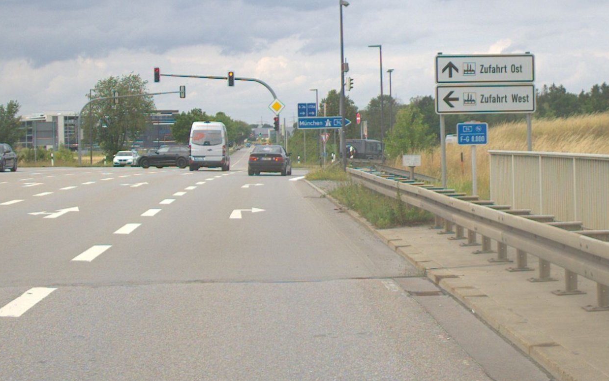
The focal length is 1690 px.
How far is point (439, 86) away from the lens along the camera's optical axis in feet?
94.9

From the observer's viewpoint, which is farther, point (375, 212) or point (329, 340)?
point (375, 212)

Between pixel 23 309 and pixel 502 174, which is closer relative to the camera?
pixel 23 309

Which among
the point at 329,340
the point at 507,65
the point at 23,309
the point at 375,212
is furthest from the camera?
the point at 375,212

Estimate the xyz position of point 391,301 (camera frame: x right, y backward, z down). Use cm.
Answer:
(80, -1561, 102)

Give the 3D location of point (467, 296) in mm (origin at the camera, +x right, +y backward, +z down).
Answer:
(1476, -15368, 954)

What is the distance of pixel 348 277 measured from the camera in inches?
736

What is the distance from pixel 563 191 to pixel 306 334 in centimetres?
831

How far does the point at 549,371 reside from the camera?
10.8 m

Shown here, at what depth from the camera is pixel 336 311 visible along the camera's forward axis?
49.2 feet

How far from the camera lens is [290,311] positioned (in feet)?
49.4

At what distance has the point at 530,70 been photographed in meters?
29.0

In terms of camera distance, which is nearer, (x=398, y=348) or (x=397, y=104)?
(x=398, y=348)

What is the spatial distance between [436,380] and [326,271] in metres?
8.90

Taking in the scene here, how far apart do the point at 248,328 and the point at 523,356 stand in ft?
8.92

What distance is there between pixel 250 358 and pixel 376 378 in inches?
47.5

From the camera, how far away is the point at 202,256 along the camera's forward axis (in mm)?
21740

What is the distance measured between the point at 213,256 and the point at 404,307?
22.7ft

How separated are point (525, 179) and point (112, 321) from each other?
1098cm

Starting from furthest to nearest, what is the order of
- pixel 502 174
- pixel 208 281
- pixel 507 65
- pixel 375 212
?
1. pixel 375 212
2. pixel 507 65
3. pixel 502 174
4. pixel 208 281

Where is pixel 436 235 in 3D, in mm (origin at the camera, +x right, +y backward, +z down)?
(1966, -25155, 658)

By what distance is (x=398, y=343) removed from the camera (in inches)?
493

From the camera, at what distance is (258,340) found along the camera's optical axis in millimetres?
12778
